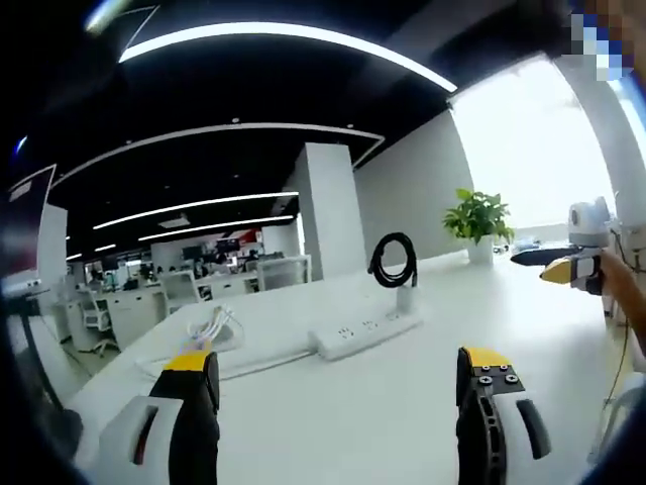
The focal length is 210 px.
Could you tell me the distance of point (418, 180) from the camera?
8.337 feet

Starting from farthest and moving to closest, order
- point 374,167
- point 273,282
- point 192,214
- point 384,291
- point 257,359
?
point 192,214, point 374,167, point 273,282, point 384,291, point 257,359

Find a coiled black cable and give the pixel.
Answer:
(394, 261)

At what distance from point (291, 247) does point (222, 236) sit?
1733mm

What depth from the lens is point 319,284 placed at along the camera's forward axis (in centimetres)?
94.8

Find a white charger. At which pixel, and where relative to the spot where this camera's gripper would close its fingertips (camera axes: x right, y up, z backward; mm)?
(406, 298), offset (132, -26, -228)

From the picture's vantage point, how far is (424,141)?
7.668ft

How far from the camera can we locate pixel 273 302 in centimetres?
69.0

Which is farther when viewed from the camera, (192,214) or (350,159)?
(192,214)

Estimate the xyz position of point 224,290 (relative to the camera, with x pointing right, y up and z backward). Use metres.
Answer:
(-1.188, -0.396, -2.130)

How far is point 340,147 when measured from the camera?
118.97 inches

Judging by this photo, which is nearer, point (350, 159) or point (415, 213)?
point (415, 213)

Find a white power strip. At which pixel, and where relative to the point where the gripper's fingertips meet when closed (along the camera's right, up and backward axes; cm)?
(365, 332), offset (5.4, -6.9, -18.4)

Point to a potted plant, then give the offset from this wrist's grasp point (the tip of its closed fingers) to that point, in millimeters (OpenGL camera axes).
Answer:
[477, 224], offset (650, 182, -658)

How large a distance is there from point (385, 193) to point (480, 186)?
1.493m

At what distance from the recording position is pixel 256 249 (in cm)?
484.0

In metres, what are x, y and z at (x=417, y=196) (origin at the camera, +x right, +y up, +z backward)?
(1.126, 0.766, -2.594)

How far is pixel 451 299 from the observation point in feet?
1.431

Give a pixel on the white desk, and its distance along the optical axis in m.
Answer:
(404, 404), 0.161 m

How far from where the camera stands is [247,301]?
75.4 centimetres

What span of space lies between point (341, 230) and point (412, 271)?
9.045 ft

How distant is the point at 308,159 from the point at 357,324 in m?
2.959
